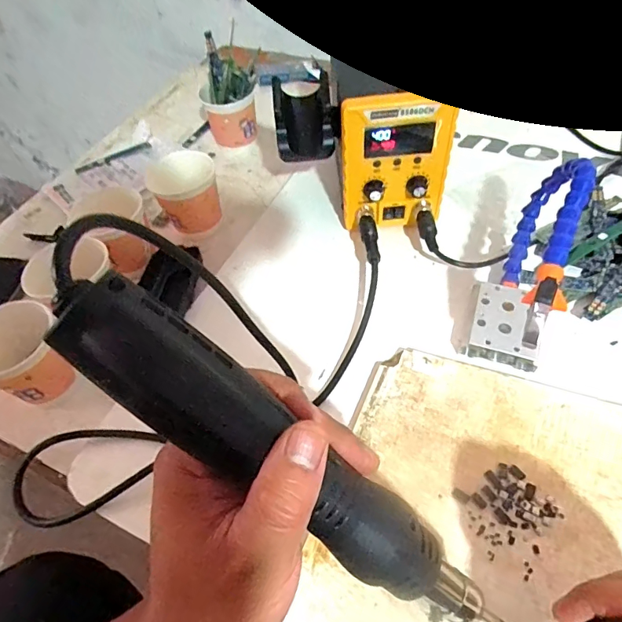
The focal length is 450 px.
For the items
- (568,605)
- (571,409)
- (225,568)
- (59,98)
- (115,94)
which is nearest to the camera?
(225,568)

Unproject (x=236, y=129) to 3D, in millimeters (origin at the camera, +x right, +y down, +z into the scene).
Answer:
(-91, -221, 550)

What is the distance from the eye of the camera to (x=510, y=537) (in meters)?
0.280

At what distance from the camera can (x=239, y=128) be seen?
551 millimetres

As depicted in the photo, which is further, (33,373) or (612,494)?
(33,373)

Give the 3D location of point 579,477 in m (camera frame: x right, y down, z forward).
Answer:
(0.178, 0.110, 0.298)

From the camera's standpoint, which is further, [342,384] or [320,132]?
[320,132]

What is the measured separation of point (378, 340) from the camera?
0.381 m

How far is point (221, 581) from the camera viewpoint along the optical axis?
0.562 ft

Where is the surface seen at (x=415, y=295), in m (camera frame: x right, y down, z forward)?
(0.095, -0.014, 0.410)

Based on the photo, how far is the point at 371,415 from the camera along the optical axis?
336 millimetres

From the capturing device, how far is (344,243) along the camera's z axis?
1.513 ft

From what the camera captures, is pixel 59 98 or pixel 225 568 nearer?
pixel 225 568

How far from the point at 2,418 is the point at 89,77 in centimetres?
95.4

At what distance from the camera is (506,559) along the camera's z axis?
0.274 meters

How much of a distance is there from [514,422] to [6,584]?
39.9cm

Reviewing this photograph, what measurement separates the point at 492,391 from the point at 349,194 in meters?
0.218

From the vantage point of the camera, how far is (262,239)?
1.545 ft

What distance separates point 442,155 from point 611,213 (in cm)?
18.0

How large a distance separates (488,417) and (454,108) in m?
0.245

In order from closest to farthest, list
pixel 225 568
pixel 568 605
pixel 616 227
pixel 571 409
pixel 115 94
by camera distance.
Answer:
pixel 225 568, pixel 568 605, pixel 571 409, pixel 616 227, pixel 115 94

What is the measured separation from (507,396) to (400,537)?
18.2 cm

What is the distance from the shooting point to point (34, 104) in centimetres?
123.8
